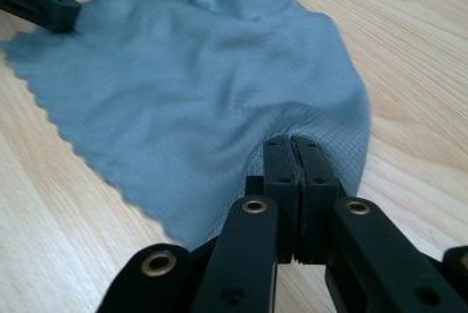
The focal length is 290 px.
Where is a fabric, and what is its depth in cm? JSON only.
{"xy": [191, 74], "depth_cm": 17.1}
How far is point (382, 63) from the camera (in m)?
0.189
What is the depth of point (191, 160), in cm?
13.9
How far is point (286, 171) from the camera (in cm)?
8.4
